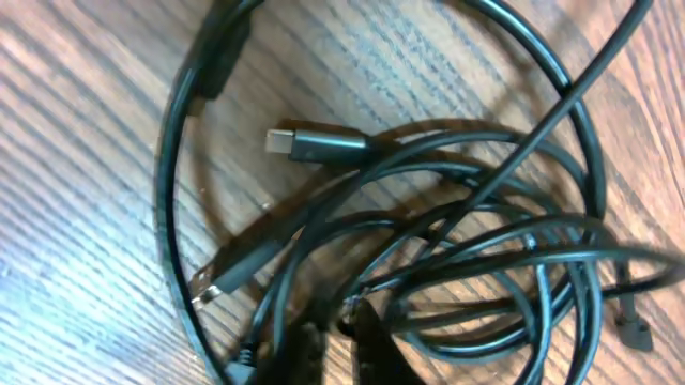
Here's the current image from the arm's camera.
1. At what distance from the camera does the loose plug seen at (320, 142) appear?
Estimated at 10.1 centimetres.
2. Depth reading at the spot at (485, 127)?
Roughly 11.8 centimetres from the viewpoint.
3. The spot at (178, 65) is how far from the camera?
Close to 9.4 centimetres.
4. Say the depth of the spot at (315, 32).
9.8 centimetres or so.
